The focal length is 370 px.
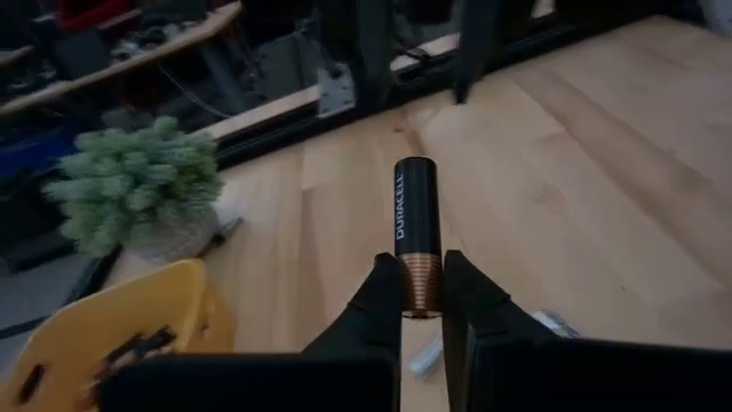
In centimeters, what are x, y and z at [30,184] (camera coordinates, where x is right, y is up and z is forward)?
(-186.5, 13.4, 202.2)

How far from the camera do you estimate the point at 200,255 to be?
0.40 metres

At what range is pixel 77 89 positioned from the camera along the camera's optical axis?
2257 mm

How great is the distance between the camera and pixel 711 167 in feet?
0.90

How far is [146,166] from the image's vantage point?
34.3cm

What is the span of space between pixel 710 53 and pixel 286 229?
1.533ft

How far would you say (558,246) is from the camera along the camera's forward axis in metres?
0.27

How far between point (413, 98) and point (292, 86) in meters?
2.97

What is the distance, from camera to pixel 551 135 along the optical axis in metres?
0.36

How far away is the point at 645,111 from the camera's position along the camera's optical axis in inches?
13.40

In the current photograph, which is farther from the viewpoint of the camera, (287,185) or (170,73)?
(170,73)

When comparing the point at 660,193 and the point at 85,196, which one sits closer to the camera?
the point at 660,193

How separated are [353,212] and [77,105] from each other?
334.2 cm

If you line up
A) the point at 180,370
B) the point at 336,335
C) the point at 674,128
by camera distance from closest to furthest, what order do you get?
the point at 180,370
the point at 336,335
the point at 674,128

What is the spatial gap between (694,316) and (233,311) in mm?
326

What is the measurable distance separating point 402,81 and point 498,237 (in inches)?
11.99

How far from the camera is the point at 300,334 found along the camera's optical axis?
0.29 meters

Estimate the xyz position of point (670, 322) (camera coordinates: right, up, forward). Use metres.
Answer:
(0.172, -0.064, 0.209)

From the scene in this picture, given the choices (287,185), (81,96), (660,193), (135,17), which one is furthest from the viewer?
(81,96)

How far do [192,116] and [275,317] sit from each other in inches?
122.33

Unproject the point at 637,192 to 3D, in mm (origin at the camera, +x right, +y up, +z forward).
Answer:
(205, 12, 279)

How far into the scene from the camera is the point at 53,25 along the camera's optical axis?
289.1cm

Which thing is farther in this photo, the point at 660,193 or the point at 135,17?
the point at 135,17
